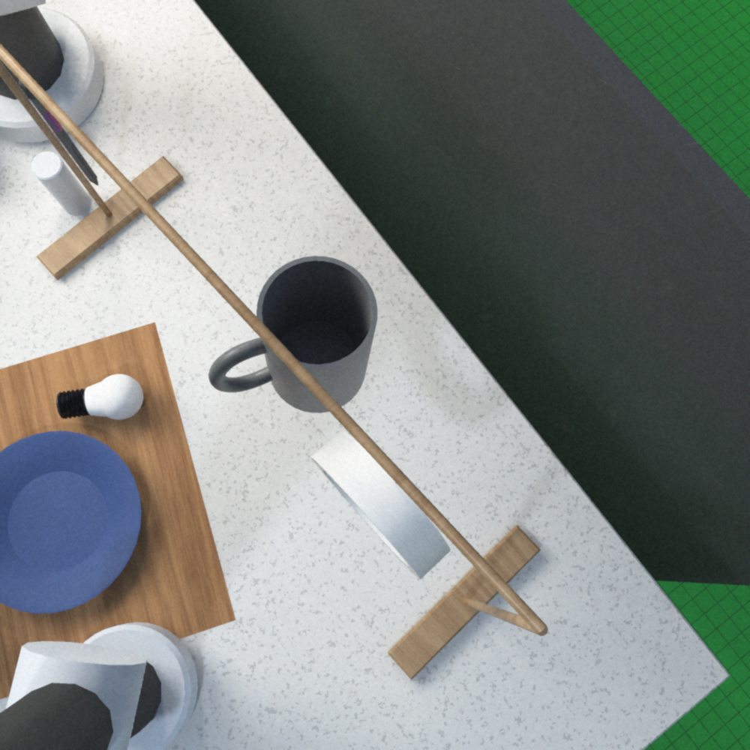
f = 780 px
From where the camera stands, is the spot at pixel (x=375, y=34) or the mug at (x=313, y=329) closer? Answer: The mug at (x=313, y=329).
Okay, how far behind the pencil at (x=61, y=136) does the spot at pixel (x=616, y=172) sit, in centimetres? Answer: 8.7 centimeters.
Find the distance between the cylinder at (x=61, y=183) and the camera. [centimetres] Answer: 71.8 centimeters.
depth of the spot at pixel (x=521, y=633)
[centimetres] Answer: 68.6 centimeters.
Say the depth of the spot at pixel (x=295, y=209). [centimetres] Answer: 78.2 centimeters.
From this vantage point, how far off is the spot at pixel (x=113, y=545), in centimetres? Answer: 69.2 centimeters.
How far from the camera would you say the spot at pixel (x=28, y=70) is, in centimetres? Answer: 73.8 centimeters.
